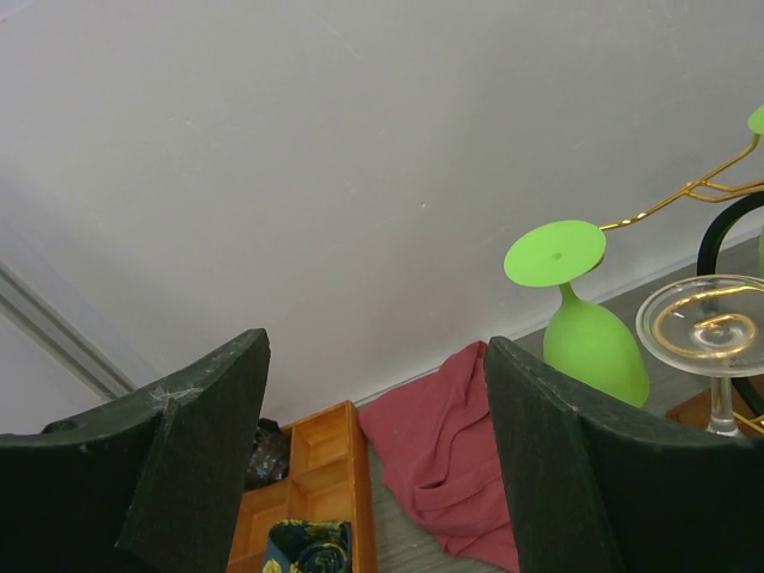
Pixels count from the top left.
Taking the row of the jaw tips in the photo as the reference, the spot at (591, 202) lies above it.
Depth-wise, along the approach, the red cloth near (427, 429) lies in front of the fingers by 5.7 inches.
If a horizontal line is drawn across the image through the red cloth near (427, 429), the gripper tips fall above it.
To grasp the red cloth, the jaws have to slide right.
